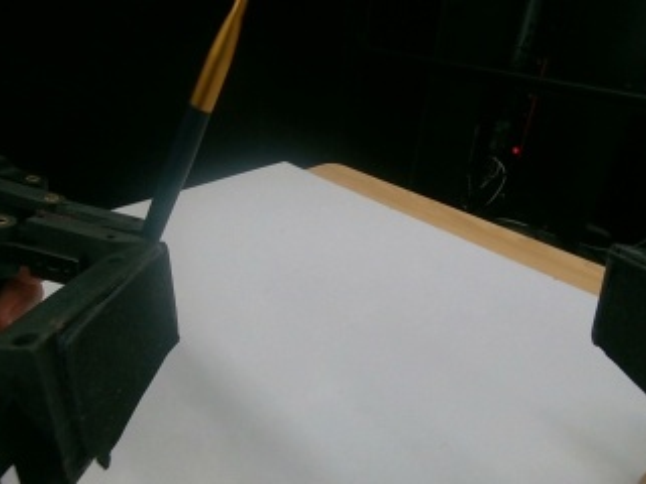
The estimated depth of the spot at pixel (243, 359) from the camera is 30.8cm.
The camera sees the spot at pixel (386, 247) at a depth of 44.6cm.
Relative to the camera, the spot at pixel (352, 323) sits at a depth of 34.2cm.
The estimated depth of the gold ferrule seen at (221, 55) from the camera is 13.7cm.
